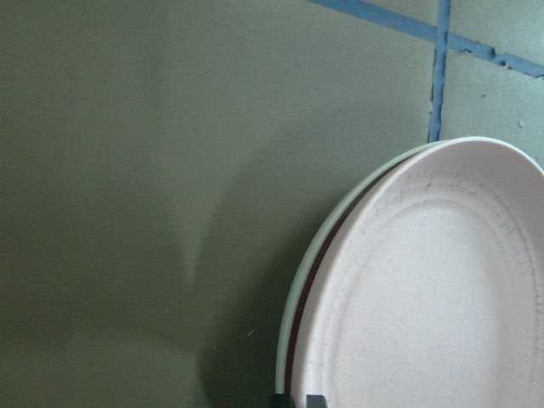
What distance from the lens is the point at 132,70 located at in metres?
0.172

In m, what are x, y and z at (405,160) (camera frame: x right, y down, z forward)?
(0.063, -0.022, 0.188)

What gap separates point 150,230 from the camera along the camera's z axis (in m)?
0.177

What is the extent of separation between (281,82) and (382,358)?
154mm

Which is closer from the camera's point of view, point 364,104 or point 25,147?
point 25,147

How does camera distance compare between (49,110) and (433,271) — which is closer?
(49,110)

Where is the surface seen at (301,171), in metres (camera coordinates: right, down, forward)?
(0.015, -0.018, 0.207)

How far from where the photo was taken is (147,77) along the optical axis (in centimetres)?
17.5

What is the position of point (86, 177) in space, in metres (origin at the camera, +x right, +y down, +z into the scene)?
(-0.078, -0.012, 0.166)

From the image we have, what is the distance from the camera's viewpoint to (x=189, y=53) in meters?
0.182

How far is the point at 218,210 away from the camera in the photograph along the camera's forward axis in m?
0.190

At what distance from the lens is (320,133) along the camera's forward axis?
0.692ft

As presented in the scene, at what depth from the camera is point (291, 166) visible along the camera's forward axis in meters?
0.205

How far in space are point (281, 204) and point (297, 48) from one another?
81mm

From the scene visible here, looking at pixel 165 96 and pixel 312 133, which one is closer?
pixel 165 96

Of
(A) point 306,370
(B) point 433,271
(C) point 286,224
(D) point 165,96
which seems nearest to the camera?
(A) point 306,370

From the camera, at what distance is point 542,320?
258 mm

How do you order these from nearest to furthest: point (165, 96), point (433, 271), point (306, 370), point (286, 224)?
point (306, 370), point (165, 96), point (286, 224), point (433, 271)

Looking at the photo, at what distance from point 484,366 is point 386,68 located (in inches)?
7.53

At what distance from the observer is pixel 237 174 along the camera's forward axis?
0.193 metres

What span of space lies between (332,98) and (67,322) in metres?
0.166

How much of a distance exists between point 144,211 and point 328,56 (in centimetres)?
12.5

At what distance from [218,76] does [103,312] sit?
0.118 meters
